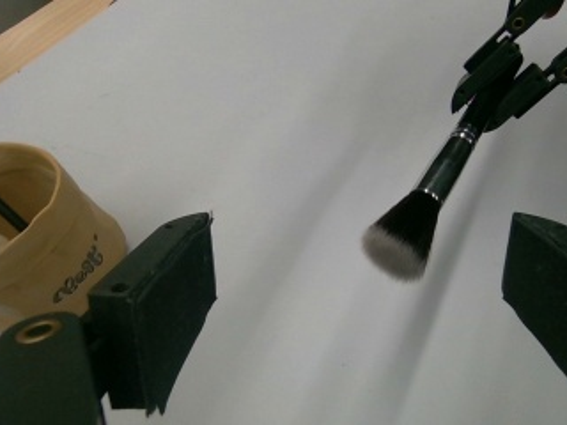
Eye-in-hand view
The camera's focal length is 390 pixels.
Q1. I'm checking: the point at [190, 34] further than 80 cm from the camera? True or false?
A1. false

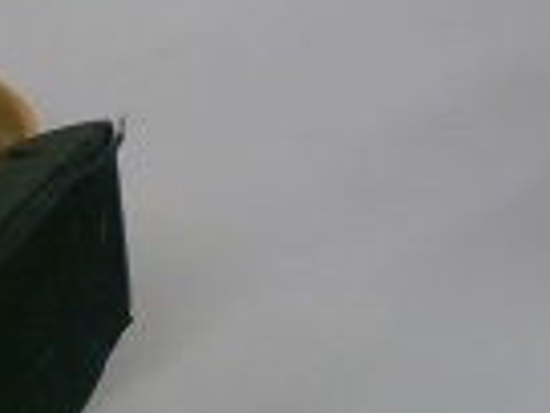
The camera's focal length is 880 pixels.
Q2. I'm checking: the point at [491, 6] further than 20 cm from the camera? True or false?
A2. true

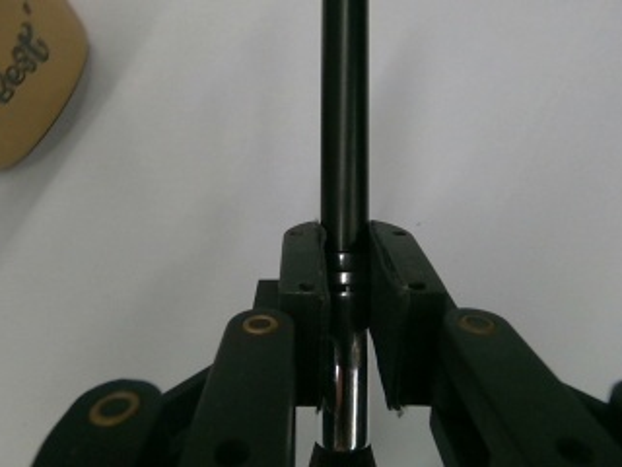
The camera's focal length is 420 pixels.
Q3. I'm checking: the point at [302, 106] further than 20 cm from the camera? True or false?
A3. false

